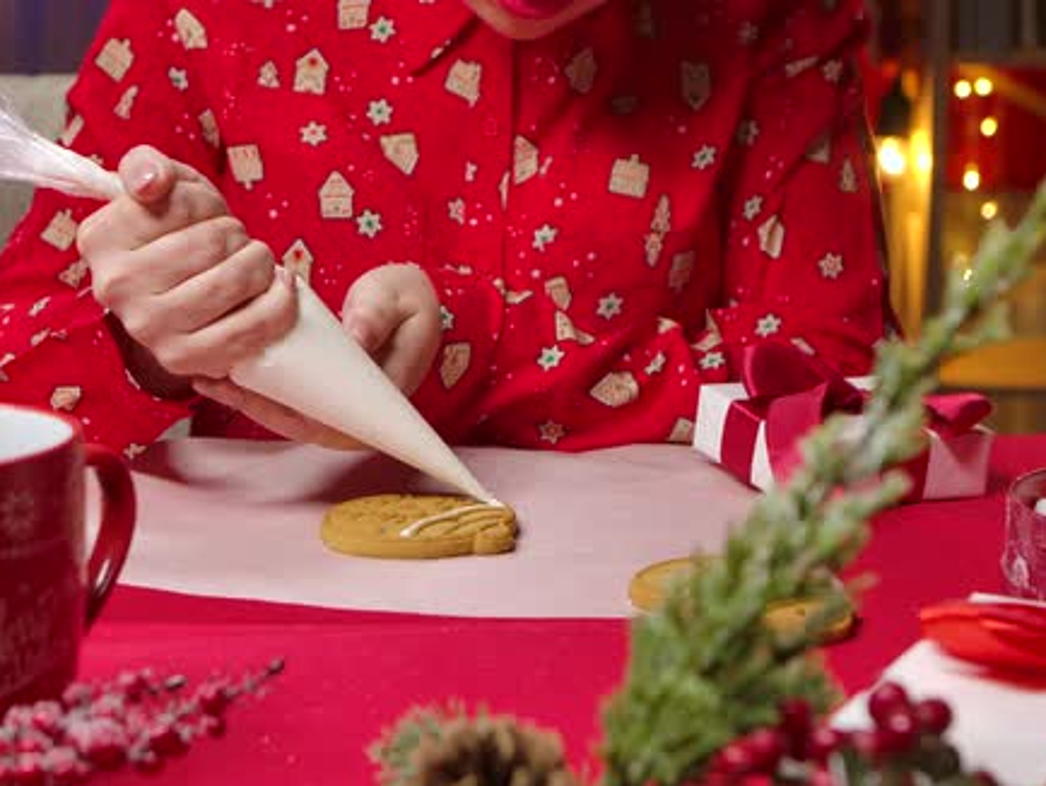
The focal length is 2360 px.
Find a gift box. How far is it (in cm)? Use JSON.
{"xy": [808, 401], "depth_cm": 103.0}
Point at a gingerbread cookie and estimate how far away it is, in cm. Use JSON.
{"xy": [772, 618], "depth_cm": 84.4}
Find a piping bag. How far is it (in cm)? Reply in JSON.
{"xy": [278, 370], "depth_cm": 102.1}
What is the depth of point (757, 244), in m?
1.35
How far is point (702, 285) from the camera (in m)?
1.38
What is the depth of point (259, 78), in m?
1.34
